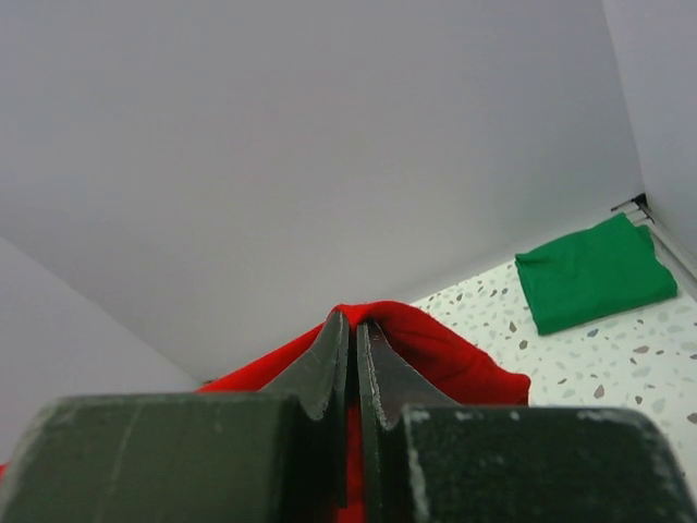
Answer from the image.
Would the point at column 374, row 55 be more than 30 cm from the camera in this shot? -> yes
